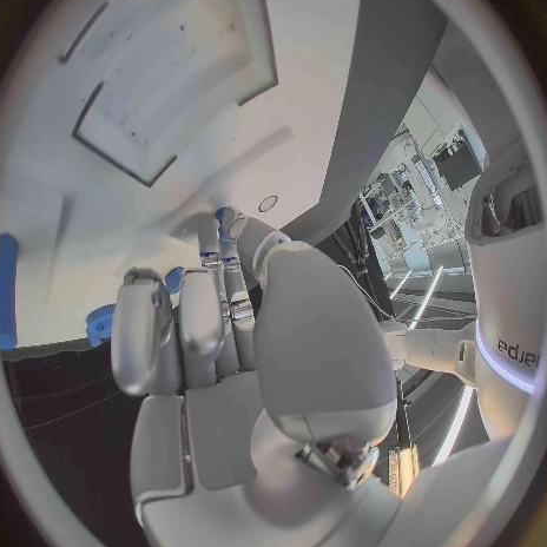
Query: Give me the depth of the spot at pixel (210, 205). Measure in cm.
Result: 11.3 cm
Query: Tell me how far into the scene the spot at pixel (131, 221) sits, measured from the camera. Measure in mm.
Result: 75 mm
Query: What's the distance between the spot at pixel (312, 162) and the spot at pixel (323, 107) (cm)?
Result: 5.5 cm
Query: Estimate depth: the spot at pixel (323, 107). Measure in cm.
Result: 8.8 cm
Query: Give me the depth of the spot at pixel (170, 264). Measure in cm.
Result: 14.1 cm
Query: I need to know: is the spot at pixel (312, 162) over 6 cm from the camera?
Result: Yes
